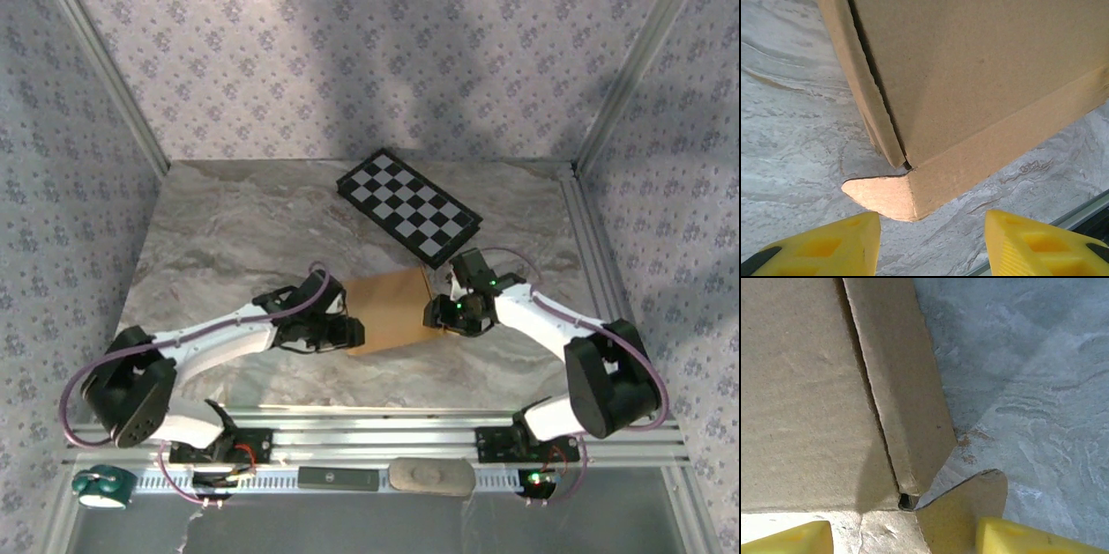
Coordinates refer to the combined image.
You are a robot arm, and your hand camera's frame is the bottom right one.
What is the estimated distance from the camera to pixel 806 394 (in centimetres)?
8.3

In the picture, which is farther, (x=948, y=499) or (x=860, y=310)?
(x=948, y=499)

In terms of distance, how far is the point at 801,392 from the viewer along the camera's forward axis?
0.275ft

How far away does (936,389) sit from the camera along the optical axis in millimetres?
106

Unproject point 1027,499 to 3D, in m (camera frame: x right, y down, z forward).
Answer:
(0.038, 0.031, 0.115)

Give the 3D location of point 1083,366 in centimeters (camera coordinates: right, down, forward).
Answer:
(4.8, -1.5, 9.7)

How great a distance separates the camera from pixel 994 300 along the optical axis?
0.100m

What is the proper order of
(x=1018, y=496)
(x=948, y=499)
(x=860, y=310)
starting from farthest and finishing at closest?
(x=1018, y=496), (x=948, y=499), (x=860, y=310)

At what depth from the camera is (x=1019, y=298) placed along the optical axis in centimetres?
9.7

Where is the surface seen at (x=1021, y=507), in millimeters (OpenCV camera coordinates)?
(36, 34, 116)

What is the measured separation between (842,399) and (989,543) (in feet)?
0.180

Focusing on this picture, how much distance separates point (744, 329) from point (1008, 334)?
3.21 inches

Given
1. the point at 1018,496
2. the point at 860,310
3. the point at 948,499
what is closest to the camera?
the point at 860,310

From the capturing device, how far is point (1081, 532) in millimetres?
112

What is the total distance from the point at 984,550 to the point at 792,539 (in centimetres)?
5.2

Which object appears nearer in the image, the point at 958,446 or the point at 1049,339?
the point at 1049,339

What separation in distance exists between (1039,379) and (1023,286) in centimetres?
2.9

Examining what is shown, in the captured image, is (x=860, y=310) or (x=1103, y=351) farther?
(x=1103, y=351)

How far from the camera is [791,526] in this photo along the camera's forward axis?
0.103 meters

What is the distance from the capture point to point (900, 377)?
8.2 cm

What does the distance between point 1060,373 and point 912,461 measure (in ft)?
0.184

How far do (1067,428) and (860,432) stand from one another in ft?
0.222

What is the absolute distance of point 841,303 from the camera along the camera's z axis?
7.2cm
